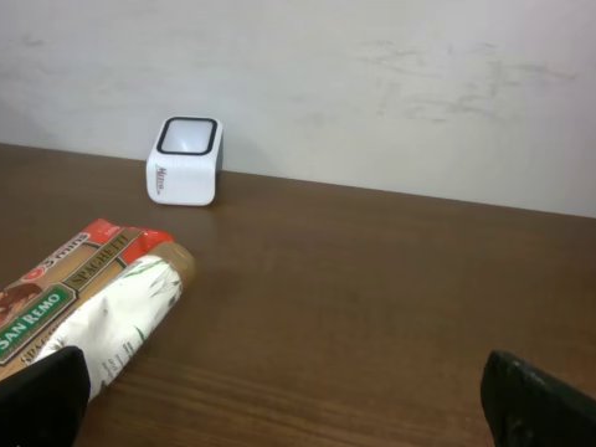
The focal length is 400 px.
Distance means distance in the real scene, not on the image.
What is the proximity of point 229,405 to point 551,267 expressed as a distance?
0.40 m

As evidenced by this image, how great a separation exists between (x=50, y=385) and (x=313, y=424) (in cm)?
22.8

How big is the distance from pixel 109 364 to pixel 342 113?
1.460 feet

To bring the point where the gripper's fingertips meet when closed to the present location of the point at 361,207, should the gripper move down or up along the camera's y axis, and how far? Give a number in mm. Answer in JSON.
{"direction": "up", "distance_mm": 56}

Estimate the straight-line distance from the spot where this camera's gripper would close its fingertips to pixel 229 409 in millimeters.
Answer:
209

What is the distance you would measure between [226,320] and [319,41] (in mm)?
394

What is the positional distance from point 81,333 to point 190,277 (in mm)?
114

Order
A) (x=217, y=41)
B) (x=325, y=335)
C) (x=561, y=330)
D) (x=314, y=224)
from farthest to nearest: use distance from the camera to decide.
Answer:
(x=217, y=41) > (x=314, y=224) > (x=561, y=330) > (x=325, y=335)

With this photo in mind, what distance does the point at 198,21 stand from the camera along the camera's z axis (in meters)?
0.56

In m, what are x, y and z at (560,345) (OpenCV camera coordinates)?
(0.231, 0.108, 0.360)

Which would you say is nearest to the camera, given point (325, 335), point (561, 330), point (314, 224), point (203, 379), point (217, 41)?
point (203, 379)

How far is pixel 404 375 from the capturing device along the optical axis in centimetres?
31.5

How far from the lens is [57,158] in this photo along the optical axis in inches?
25.85

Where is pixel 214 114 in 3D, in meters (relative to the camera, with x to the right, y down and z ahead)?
(-0.130, -0.167, 0.615)

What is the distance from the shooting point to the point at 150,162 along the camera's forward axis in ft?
1.69

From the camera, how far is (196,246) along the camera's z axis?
1.497 ft

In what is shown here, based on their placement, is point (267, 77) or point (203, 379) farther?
point (267, 77)

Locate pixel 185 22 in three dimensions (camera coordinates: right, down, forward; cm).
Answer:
(-15.9, -28.4, 56.1)

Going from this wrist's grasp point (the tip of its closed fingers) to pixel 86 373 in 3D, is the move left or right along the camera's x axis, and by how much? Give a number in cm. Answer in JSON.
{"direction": "left", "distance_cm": 4.7}

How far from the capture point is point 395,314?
37.8 cm

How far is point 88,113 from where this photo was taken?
2.128 ft

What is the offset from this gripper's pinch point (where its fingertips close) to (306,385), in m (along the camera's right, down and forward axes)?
(0.009, 0.086, 0.205)

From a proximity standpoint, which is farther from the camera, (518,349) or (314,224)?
(314,224)

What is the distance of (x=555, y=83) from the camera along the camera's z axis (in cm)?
52.4

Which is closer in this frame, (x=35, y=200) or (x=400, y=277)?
(x=400, y=277)

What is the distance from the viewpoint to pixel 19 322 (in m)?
0.28
